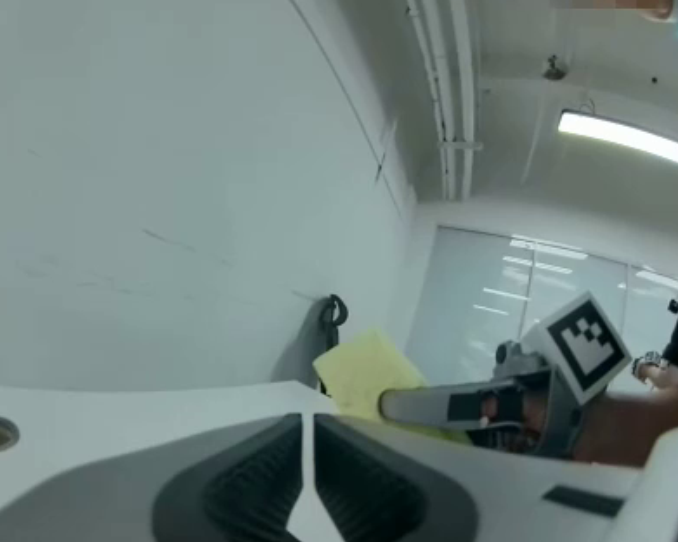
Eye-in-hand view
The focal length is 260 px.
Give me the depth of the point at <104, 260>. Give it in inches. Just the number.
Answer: 18.7
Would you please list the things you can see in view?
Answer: Gripper fingers, a hand-held gripper, a marker cube, a yellow cloth-like item, a white surface, a wall, pipes, a ceiling light, glass panels
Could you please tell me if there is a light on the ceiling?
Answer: Yes, there is.
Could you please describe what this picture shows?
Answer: Seen from a gripper with dark fingers, another hand-held gripper with a black-and-white marker cube holds a yellow, cloth-like item over a white surface in a white-walled room.
